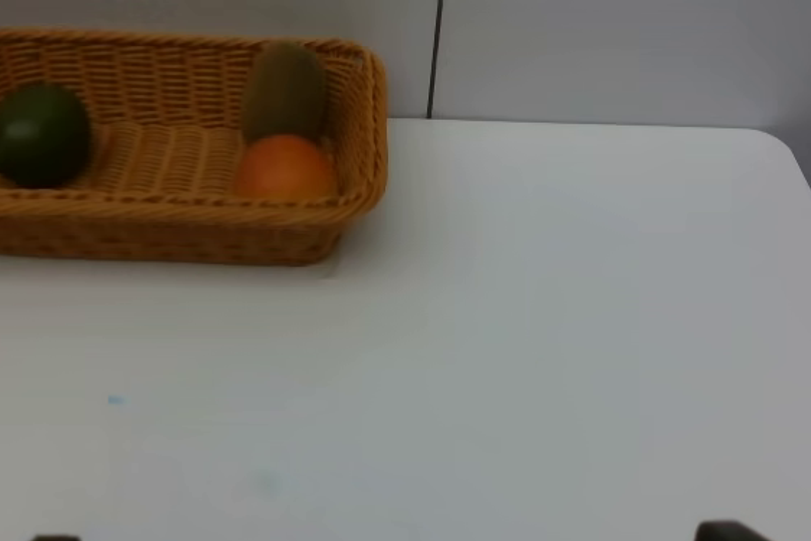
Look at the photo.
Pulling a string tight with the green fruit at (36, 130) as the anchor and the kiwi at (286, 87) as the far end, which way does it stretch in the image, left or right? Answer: Right
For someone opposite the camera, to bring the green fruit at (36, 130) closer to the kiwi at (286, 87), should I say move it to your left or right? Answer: Left
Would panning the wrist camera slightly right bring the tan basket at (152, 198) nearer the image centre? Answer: No
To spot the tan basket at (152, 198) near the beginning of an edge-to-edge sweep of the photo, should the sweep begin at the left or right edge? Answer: Left
